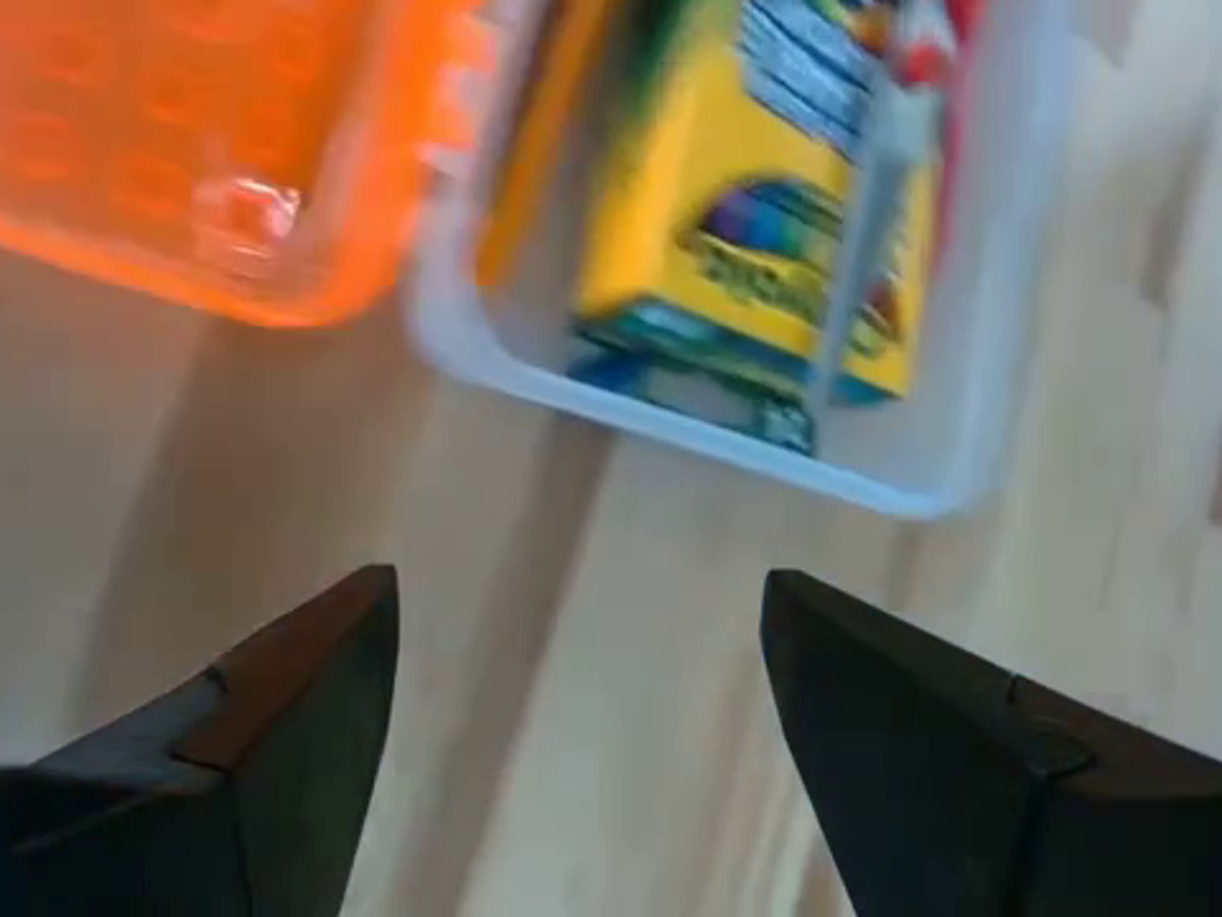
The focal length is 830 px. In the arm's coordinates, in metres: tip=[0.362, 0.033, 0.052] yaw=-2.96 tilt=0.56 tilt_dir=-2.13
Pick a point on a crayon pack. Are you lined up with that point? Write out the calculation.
Crayon pack: pixel (759, 243)
Spot straight below the gripper: (447, 574)
Offset right in the image ≈ 0.059 m
Offset up in the image ≈ 0.068 m
Image right, in the arm's axes = (cos(yaw), sin(yaw)) = (cos(-2.96), sin(-2.96)) = (-0.984, -0.181)
Image up, in the arm's axes = (-sin(yaw), cos(yaw)) = (0.181, -0.984)
Move = offset right * image right + offset up * image up = 0.059 * (-0.984, -0.181) + 0.068 * (0.181, -0.984) = (-0.046, -0.078) m
New position = tip + move = (0.362, 0.033) + (-0.046, -0.078) = (0.316, -0.045) m
Distance to move = sqrt((-0.046)^2 + (-0.078)^2) = 0.091 m
Lined up (within 0.02 m)? 0.091 >= 0.02, so no
